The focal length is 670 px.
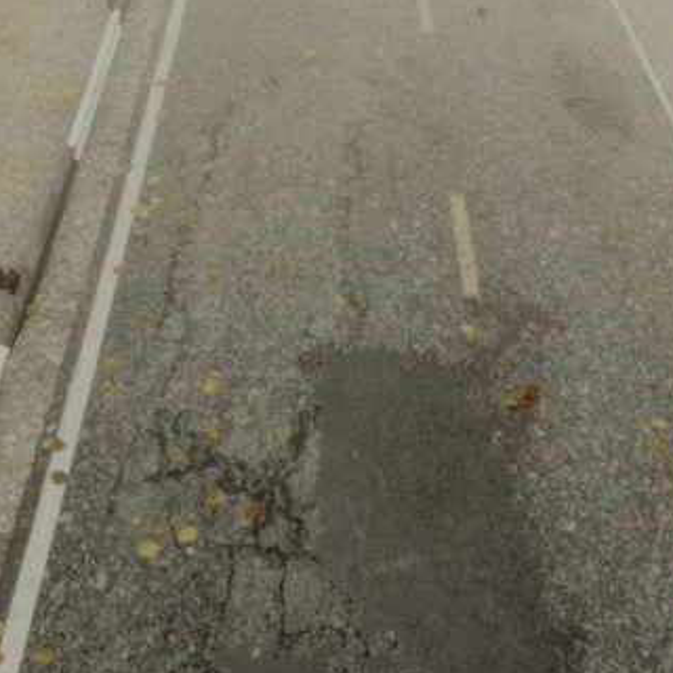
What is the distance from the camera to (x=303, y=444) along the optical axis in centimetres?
580

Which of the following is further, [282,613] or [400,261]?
[400,261]

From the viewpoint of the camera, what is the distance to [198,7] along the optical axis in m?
9.48

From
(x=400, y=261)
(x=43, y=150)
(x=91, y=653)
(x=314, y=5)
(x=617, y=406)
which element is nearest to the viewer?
(x=91, y=653)

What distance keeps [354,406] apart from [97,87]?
516 cm

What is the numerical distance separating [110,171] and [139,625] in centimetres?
486

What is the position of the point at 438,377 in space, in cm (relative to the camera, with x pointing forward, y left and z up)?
(631, -97, -37)

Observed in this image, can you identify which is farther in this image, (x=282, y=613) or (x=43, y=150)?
(x=43, y=150)

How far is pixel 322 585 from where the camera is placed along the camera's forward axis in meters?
5.17

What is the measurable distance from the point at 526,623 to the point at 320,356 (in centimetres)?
278

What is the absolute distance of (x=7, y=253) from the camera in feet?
22.5

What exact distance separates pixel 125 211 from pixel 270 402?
109 inches

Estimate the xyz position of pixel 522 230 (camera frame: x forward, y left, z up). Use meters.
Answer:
(7.58, -2.15, 1.24)

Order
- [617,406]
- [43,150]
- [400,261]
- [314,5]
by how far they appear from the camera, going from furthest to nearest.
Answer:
1. [314,5]
2. [43,150]
3. [400,261]
4. [617,406]

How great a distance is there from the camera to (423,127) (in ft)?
27.6

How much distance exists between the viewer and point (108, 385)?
596cm

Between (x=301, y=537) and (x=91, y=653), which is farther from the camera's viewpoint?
(x=301, y=537)

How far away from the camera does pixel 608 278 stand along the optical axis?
7352 millimetres

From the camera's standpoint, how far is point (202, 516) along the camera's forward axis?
5396 mm

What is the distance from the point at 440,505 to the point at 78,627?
111 inches

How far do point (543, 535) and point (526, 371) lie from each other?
1.59 meters

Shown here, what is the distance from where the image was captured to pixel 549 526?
5.62 metres

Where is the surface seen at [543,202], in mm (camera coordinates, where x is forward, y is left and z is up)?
(7906, -2508, 1624)
